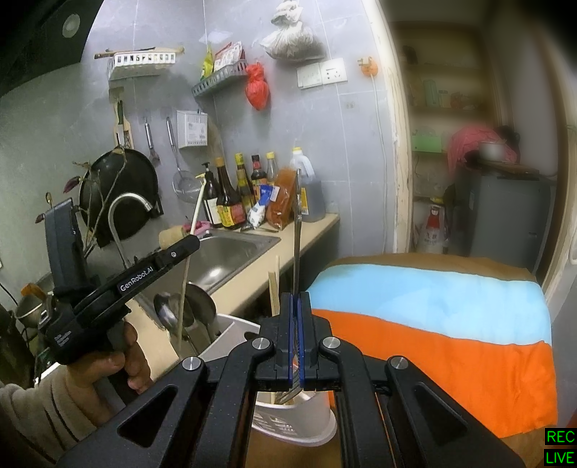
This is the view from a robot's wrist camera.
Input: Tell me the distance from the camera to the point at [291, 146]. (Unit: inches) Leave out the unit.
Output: 29.9
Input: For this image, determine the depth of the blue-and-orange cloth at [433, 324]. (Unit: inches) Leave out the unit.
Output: 10.9
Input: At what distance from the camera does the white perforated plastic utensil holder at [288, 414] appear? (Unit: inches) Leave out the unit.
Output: 4.9
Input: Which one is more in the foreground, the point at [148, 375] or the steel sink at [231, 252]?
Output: point at [148, 375]
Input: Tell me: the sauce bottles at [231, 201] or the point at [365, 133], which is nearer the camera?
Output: point at [365, 133]
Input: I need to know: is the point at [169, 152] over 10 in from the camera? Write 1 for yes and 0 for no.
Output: 1
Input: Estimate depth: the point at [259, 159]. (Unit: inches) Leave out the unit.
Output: 32.2
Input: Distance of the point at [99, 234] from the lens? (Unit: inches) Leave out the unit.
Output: 20.1
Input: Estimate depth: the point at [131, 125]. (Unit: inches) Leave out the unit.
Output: 22.3
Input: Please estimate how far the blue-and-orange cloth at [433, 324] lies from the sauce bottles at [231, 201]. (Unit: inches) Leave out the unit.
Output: 27.7
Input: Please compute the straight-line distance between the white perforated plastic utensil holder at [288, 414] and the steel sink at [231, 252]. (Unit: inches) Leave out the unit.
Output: 26.9
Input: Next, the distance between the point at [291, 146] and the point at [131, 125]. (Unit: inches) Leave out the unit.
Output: 24.3
